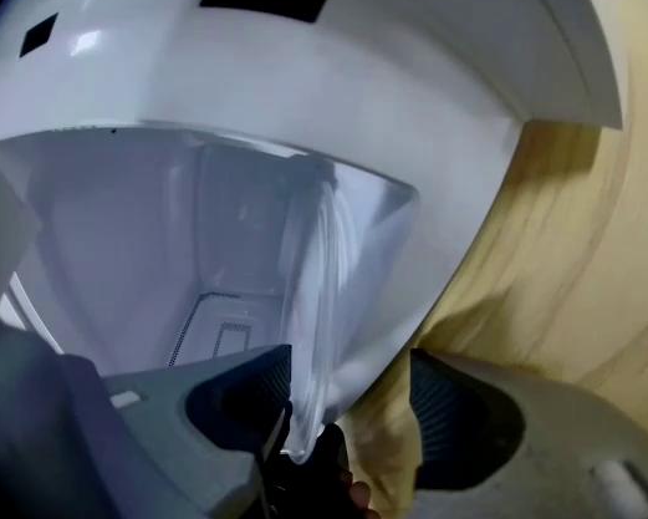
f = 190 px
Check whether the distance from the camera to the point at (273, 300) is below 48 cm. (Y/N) Y
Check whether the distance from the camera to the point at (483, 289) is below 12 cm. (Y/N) Y
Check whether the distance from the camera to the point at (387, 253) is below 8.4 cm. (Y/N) Y
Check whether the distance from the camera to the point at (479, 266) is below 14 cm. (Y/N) Y
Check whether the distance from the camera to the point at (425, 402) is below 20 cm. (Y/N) Y
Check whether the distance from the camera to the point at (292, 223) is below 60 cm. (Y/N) Y
